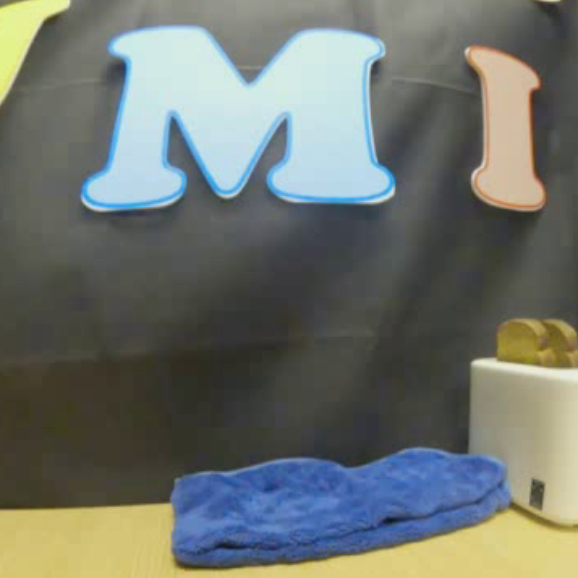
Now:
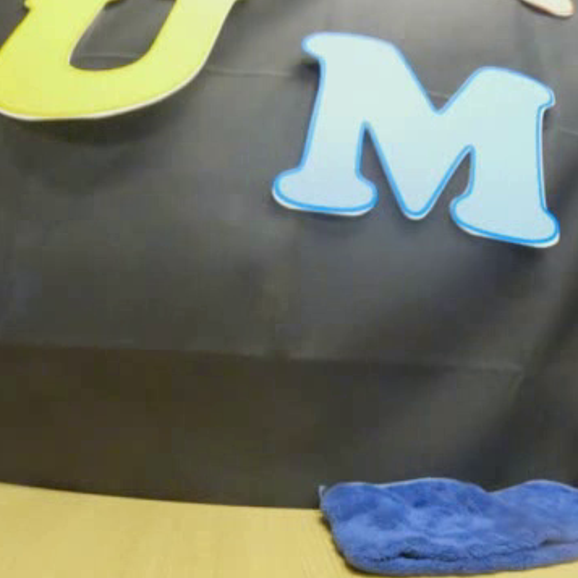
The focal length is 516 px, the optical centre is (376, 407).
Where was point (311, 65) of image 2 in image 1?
[119, 65]
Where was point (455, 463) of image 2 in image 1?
[317, 441]
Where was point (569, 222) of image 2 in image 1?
[408, 172]
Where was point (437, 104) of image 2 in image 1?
[249, 77]
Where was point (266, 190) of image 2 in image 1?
[77, 197]
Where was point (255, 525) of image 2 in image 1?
[107, 525]
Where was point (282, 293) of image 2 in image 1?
[103, 295]
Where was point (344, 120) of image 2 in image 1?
[149, 113]
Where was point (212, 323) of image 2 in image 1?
[44, 334]
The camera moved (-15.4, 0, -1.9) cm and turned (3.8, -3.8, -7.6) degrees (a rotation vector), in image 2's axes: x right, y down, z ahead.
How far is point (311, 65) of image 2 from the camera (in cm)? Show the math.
In image 1: (119, 65)
Lens distortion: too large to triangulate
Estimated depth: about 55.6 cm
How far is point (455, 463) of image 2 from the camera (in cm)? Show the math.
In image 1: (317, 441)
Lens distortion: too large to triangulate
Estimated depth: about 68.0 cm
